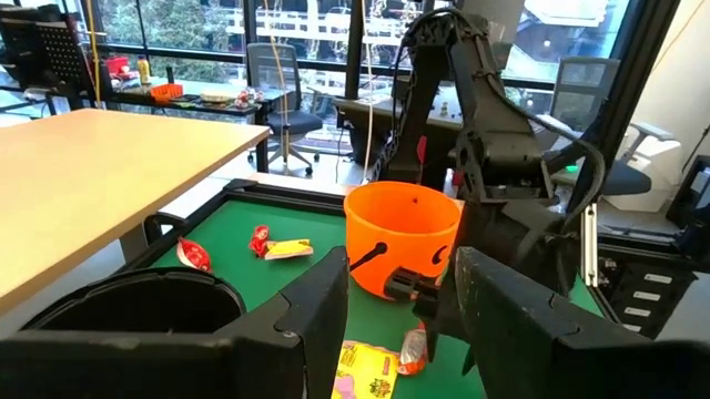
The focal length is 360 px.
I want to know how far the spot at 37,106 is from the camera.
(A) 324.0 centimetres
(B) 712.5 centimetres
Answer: A
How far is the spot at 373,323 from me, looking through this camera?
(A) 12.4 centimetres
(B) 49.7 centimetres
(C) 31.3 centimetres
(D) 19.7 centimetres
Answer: B
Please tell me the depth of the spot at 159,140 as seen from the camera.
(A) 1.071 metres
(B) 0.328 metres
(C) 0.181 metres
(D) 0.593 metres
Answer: A
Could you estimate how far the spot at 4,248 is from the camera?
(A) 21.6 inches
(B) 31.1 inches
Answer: A
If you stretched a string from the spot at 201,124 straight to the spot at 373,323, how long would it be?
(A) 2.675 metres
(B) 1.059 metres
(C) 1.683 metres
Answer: B
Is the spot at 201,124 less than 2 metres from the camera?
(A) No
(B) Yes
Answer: B
